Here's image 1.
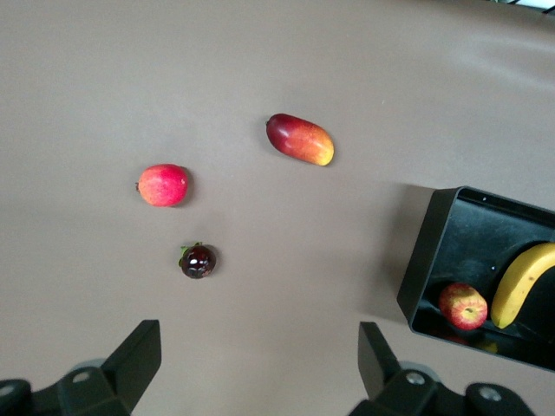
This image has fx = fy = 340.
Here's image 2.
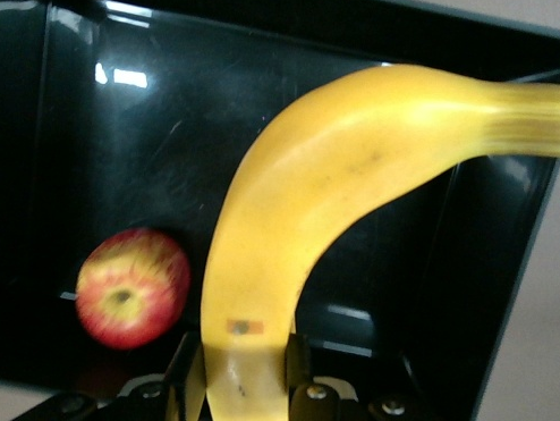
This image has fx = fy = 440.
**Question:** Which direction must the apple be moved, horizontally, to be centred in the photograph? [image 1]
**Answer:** left

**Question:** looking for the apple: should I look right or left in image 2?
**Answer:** left

